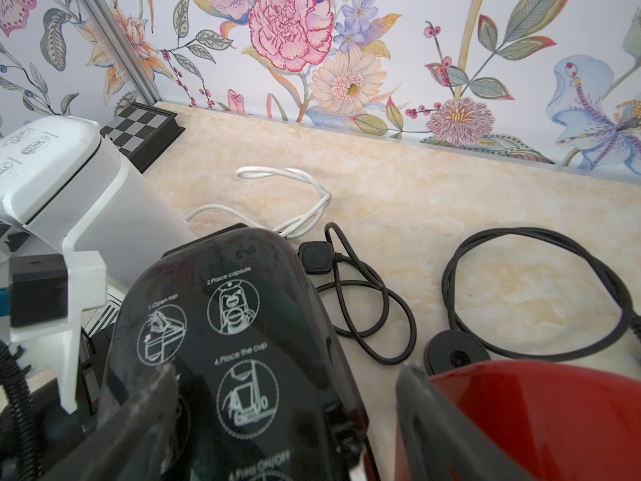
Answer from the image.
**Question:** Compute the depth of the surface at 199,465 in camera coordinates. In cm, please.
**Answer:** 8.3 centimeters

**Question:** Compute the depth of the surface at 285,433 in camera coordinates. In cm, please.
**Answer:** 8.6 centimeters

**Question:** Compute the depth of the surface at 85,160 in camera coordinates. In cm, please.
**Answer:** 19.6 centimeters

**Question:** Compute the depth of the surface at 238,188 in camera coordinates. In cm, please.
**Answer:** 46.4 centimeters

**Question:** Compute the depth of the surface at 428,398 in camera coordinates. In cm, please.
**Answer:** 8.3 centimeters

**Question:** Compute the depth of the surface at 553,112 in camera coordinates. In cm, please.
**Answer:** 40.6 centimeters

